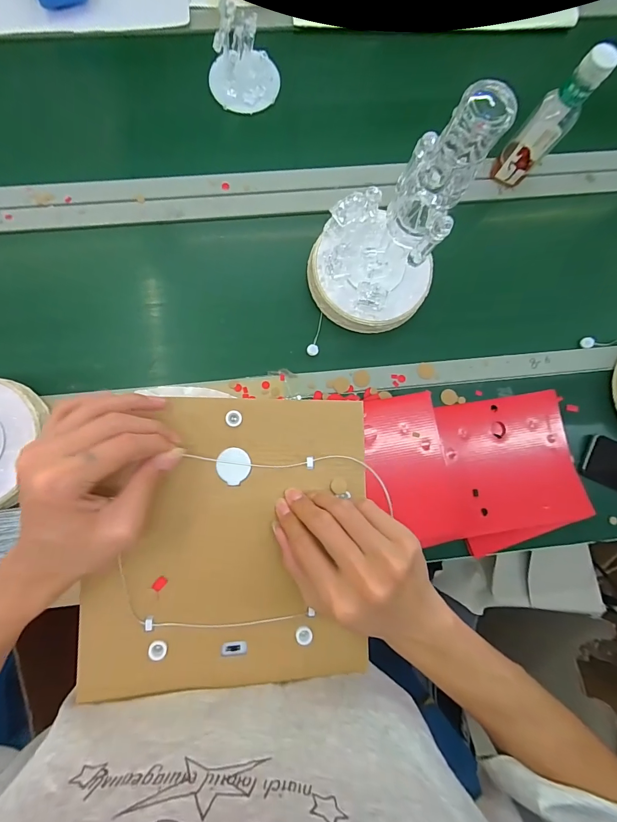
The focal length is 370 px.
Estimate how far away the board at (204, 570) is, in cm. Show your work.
Edges: (222, 398), (222, 688)
True size: about 22.4 cm
Size in pixels = 688 - 398 = 290 px
Distance from the camera = focal length * true size / size in pixels = 370 * 22.4 / 290 = 28.6 cm
